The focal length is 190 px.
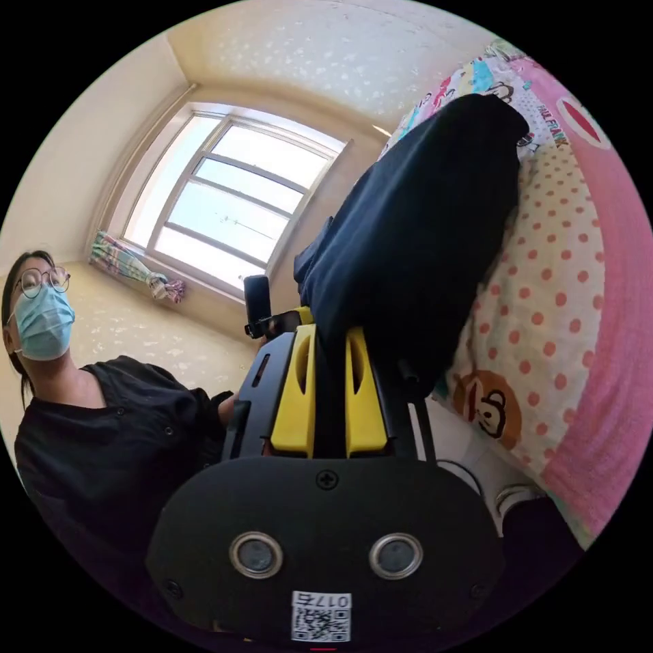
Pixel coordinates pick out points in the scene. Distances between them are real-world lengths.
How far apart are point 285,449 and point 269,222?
6.234ft

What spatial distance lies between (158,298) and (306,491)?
6.172 feet

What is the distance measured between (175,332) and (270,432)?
1.561 metres

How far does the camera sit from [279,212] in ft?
5.108

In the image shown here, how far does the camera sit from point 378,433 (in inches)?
2.39

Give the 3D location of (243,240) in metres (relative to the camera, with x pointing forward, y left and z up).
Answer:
(1.576, 0.769, 0.798)

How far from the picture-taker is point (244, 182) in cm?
141.8

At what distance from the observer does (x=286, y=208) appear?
1576mm

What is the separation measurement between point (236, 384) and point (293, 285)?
0.897m

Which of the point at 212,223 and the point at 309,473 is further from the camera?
the point at 212,223

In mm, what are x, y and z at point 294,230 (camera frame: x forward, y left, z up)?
(1448, 267, 790)

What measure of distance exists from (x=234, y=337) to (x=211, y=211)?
4.051 feet

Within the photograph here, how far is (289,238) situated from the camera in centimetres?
146.2

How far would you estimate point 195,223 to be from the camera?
141.9cm

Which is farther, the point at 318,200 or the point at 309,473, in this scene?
the point at 318,200

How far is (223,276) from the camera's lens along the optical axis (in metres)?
1.610

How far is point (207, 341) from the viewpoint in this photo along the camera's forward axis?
132.7cm

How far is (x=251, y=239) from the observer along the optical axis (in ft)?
5.213

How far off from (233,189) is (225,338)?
1.401m

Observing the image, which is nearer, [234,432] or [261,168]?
[234,432]

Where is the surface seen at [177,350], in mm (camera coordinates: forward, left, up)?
(1012, 973, -150)
